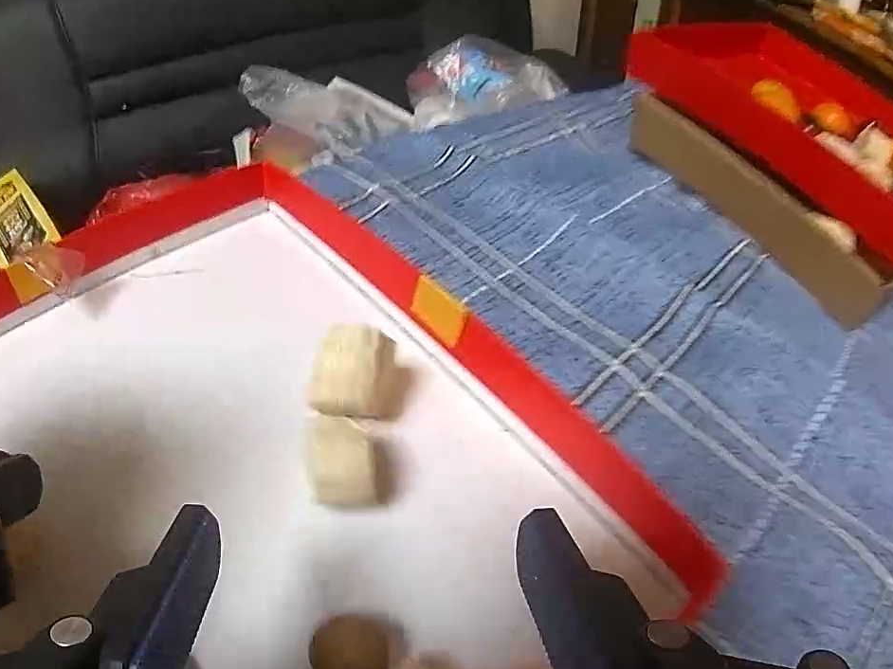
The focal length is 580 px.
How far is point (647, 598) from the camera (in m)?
0.161
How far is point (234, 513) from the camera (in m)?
0.179
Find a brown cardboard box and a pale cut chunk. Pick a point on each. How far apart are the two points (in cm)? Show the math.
Brown cardboard box: pixel (845, 284), depth ≈ 23.3 cm
Pale cut chunk: pixel (355, 362), depth ≈ 19.4 cm
Gap across the image ≈ 26.6 cm
Depth gap = 23.3 − 19.4 = 3.9 cm
Straight-line distance = √(gap across the image² + depth gap²) = √(26.6² + 3.9²) = 26.9 cm
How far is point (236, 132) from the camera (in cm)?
90.3
